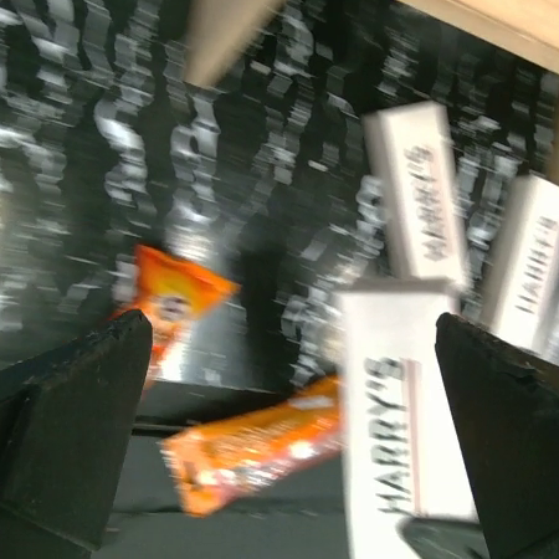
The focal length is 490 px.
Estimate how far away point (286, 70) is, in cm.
39.5
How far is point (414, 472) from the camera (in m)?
0.256
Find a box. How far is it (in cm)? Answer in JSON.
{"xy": [406, 137], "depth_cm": 40.5}
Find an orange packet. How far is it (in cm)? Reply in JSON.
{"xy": [224, 460], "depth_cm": 38.2}
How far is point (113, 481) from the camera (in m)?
0.119
